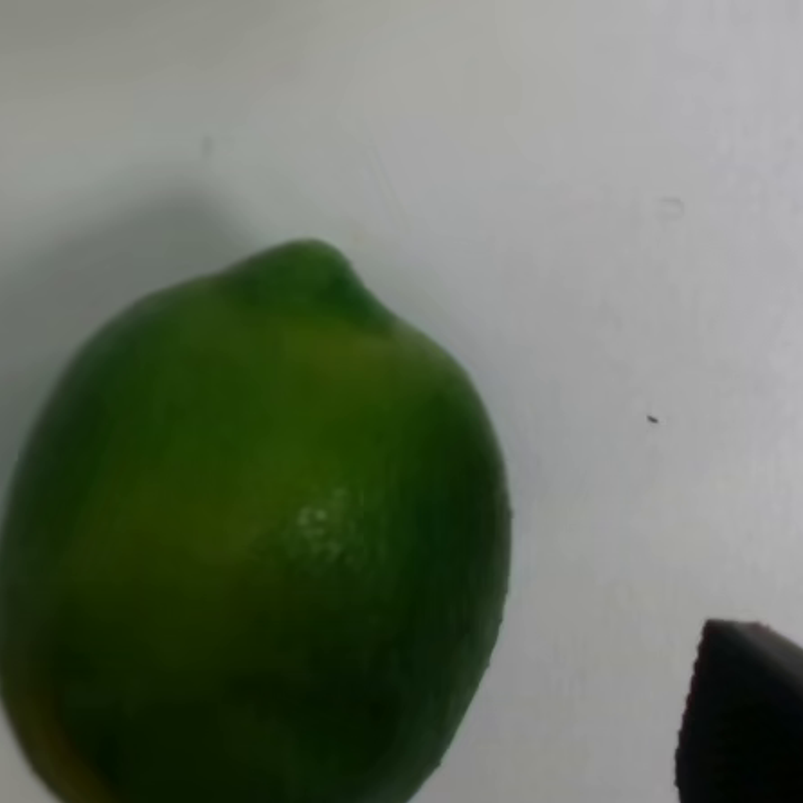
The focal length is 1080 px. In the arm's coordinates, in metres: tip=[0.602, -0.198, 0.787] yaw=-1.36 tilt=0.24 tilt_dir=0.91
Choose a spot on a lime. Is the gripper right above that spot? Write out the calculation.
Lime: at (254, 560)
Going straight down, the gripper lands at: (286, 717)
Gap right in the image ≈ -0.003 m
Gap up in the image ≈ 0.017 m
Image right, in the arm's axes = (cos(yaw), sin(yaw)) = (cos(-1.36), sin(-1.36)) = (0.209, -0.978)
Image up, in the arm's axes = (-sin(yaw), cos(yaw)) = (0.978, 0.209)
Move = gap right × image right + gap up × image up = -0.003 × (0.209, -0.978) + 0.017 × (0.978, 0.209) = (0.016, 0.006) m
New position = tip + move = (0.602, -0.198) + (0.016, 0.006) = (0.618, -0.192) m
Length of the move = √(0.016² + 0.006²) = 0.017 m
Lined up (within 0.02 m)? 0.017 < 0.02, so yes
